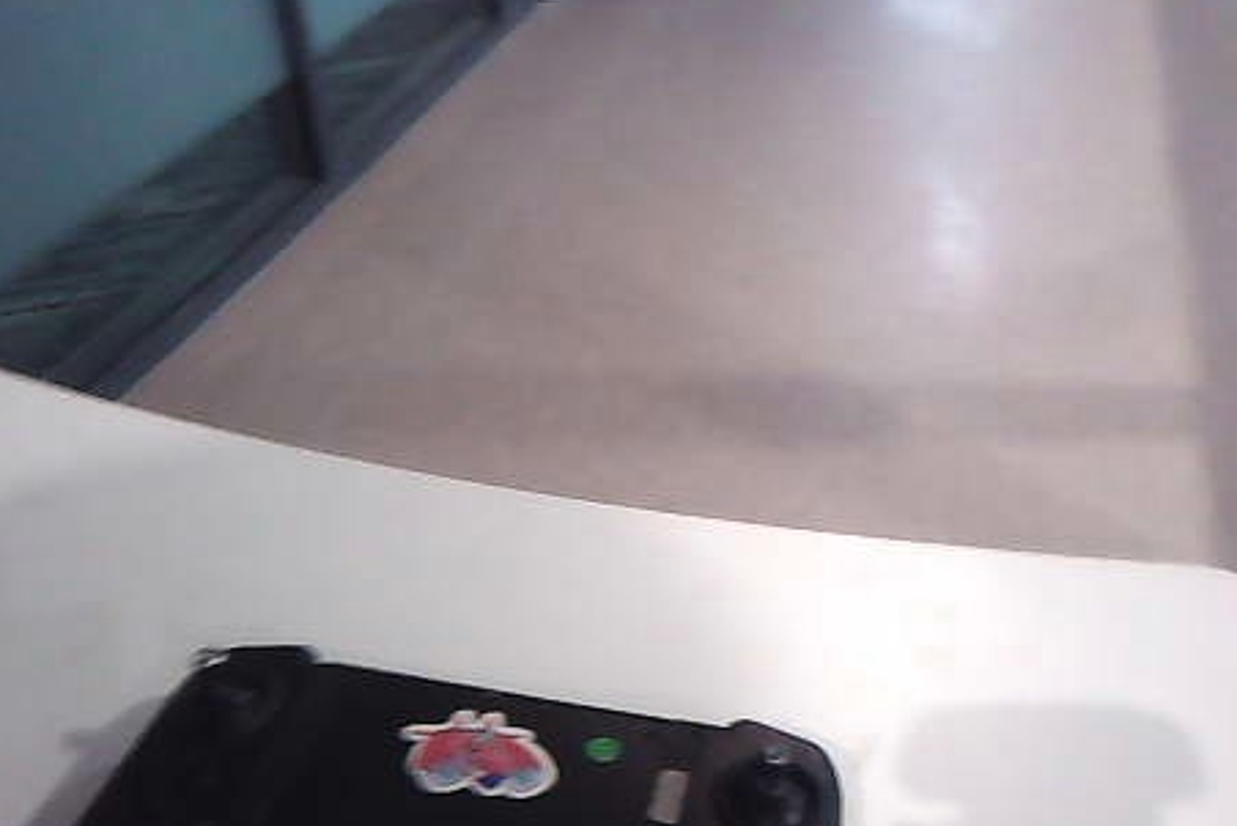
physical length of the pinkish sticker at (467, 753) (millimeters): 45
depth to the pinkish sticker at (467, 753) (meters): 0.39
